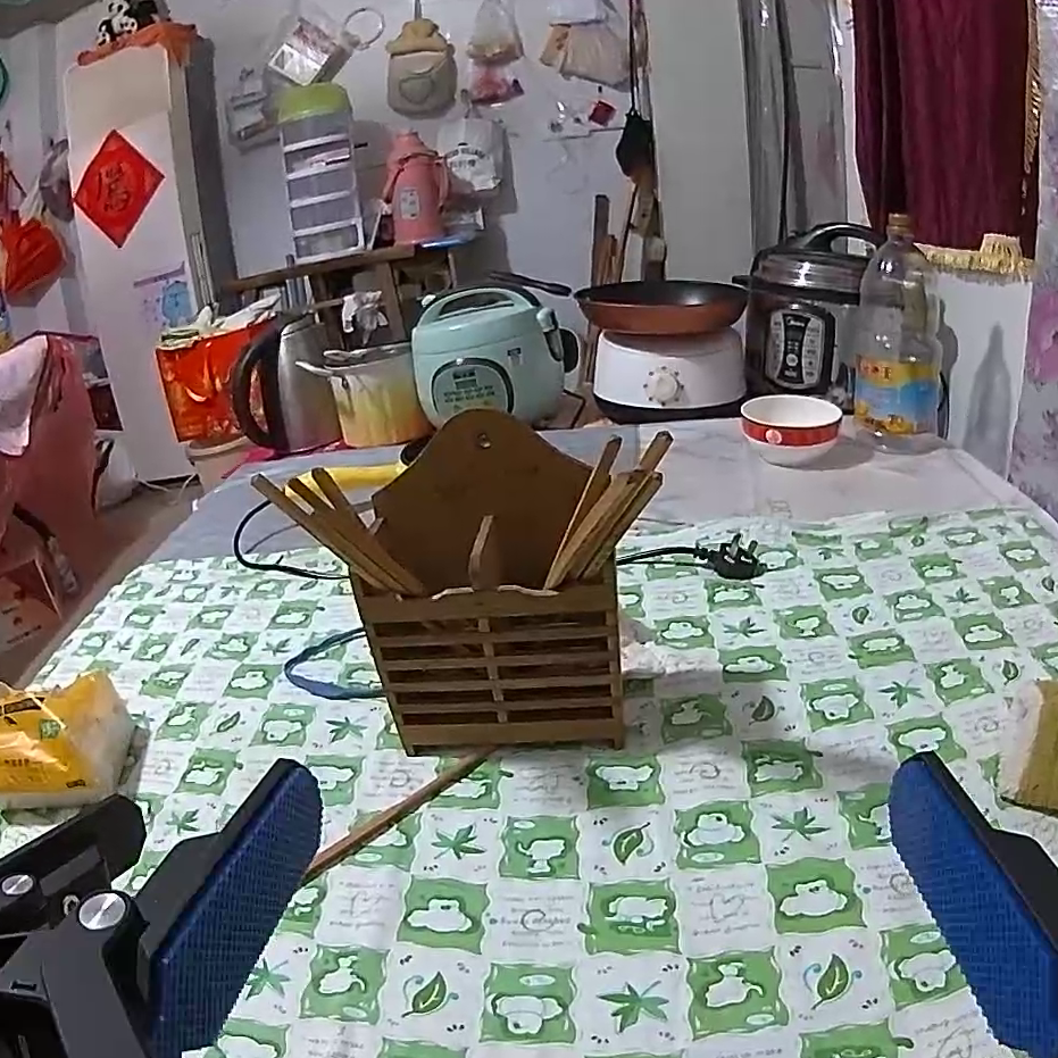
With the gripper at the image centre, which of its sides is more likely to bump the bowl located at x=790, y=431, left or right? Right.
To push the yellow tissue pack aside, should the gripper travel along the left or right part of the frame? Left.
